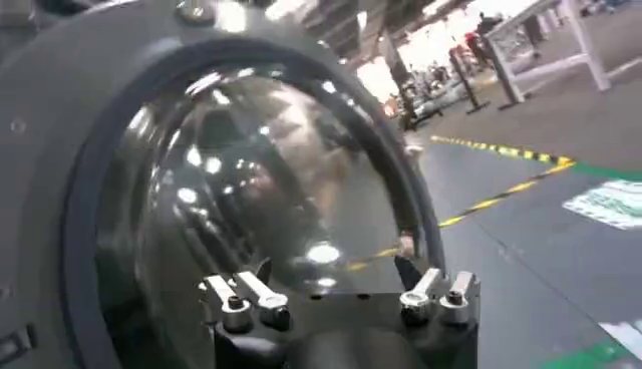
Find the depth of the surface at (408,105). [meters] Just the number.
6.13
